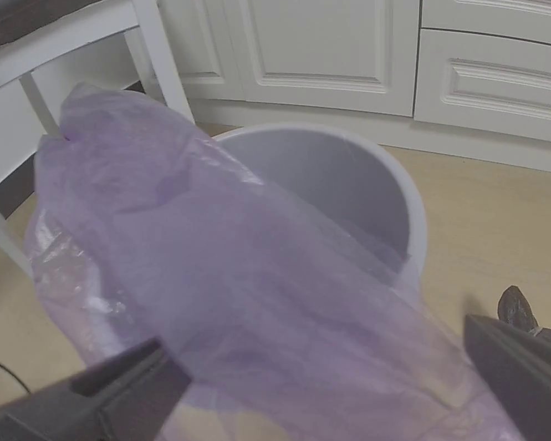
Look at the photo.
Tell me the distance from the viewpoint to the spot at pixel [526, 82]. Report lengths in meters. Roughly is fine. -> 0.33
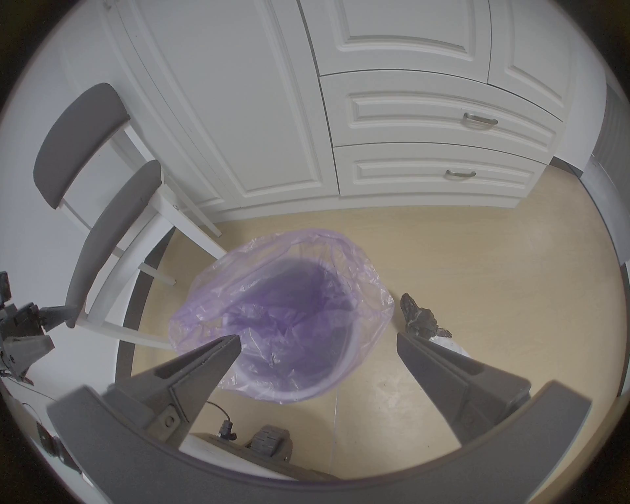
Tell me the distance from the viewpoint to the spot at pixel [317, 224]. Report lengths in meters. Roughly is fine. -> 0.63
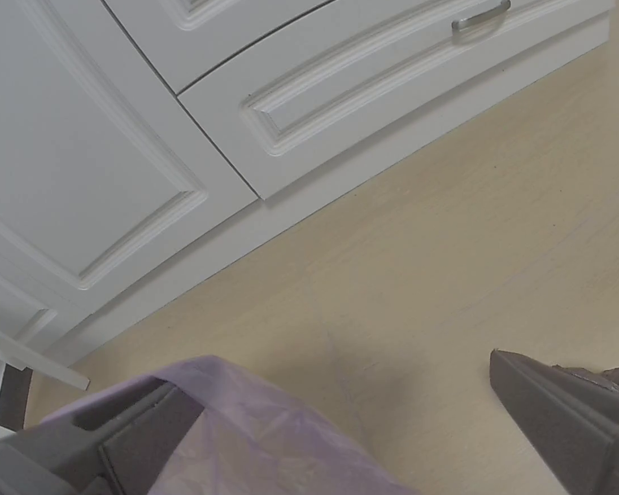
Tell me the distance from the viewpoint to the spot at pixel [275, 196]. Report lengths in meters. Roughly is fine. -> 0.43
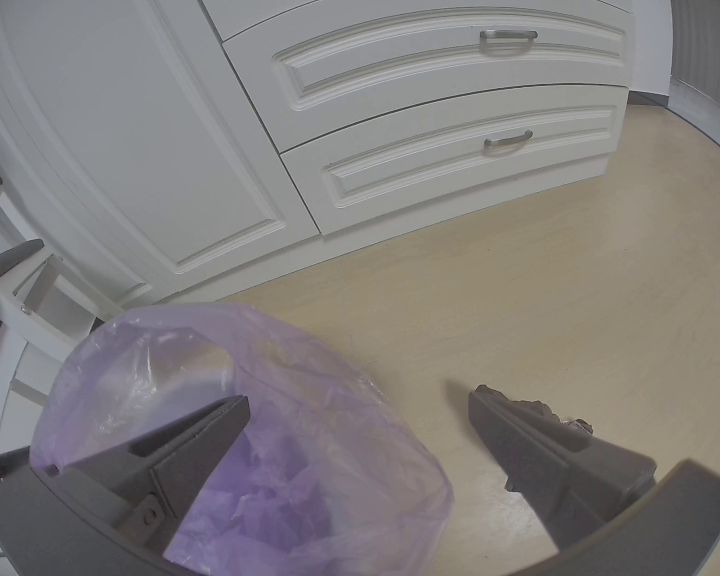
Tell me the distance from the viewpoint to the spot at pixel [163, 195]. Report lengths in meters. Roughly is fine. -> 0.32
